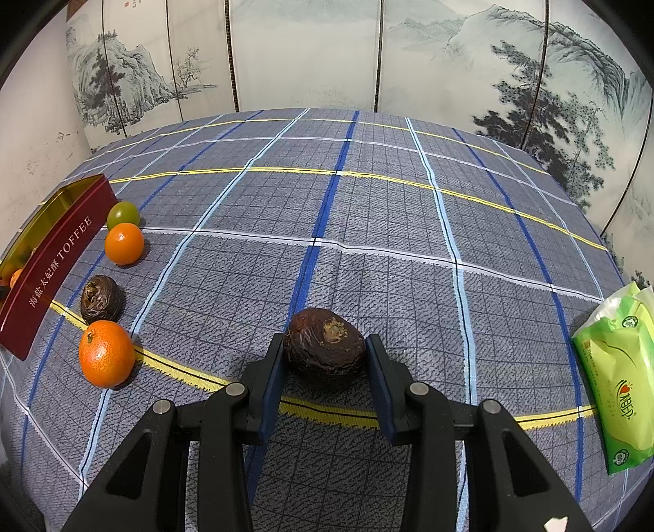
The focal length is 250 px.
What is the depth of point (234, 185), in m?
0.234
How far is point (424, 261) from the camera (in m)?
0.166
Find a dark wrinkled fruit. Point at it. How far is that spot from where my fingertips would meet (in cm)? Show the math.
Where the fingertips would meet: at (327, 347), depth ≈ 12.9 cm
Dark wrinkled fruit: at (323, 348), depth ≈ 10.1 cm
Forward = object depth − fingertip depth = 10.1 − 12.9 = -2.8 cm
Right of the fingertips ≈ -0.2 cm
Down from the fingertips ≈ -0.8 cm
Total distance = √(forward² + right² + down²) = √((-2.8)² + (-0.2)² + (-0.8)²) = 2.9 cm
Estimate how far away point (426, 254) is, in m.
0.170
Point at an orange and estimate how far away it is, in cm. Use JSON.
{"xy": [123, 242], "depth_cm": 14.8}
